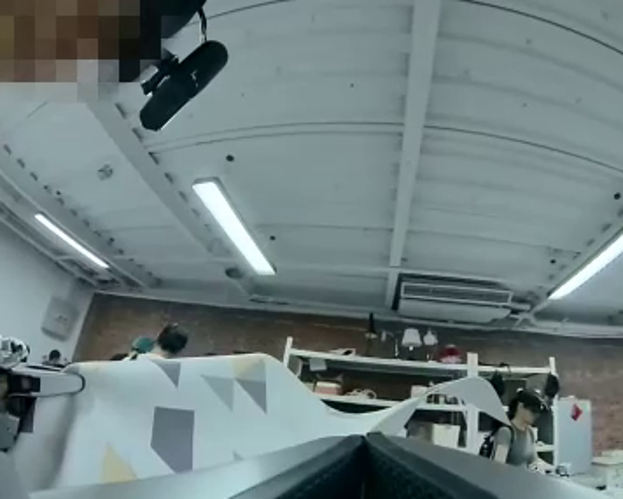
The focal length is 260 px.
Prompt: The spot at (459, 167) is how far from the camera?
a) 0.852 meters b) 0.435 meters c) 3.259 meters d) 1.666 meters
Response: d

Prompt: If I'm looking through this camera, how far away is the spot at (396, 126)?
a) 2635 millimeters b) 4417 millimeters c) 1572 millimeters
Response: c

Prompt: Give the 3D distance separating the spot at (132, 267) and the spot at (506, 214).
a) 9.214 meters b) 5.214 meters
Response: b

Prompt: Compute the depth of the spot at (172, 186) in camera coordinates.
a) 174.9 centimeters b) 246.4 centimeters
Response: b

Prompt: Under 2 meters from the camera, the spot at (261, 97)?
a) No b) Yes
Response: b

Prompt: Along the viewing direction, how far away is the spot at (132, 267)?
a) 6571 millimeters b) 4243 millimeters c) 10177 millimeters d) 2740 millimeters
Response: b

